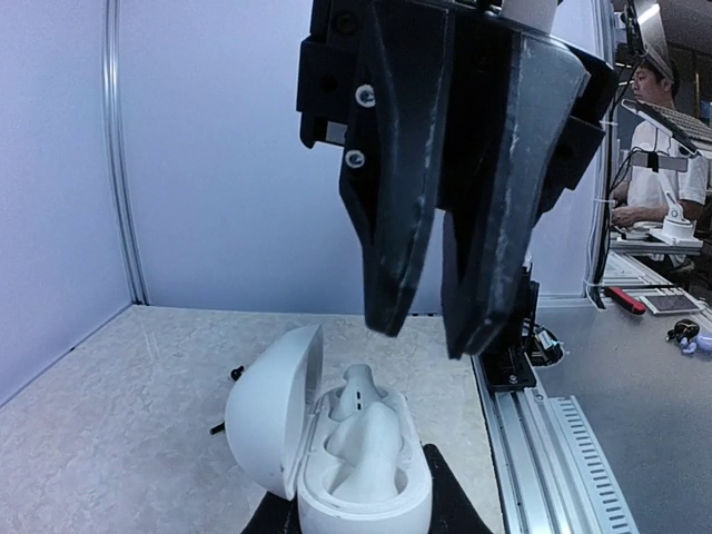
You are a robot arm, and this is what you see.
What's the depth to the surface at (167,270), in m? 0.841 m, roughly.
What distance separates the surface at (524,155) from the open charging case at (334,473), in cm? I'd say 7.5 cm.
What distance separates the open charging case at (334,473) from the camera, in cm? The open charging case at (334,473) sits about 6.8 cm away.
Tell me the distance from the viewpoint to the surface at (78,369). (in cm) 53.8 cm, roughly.
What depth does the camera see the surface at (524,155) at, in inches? Approximately 3.0 in.
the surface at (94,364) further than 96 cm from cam No
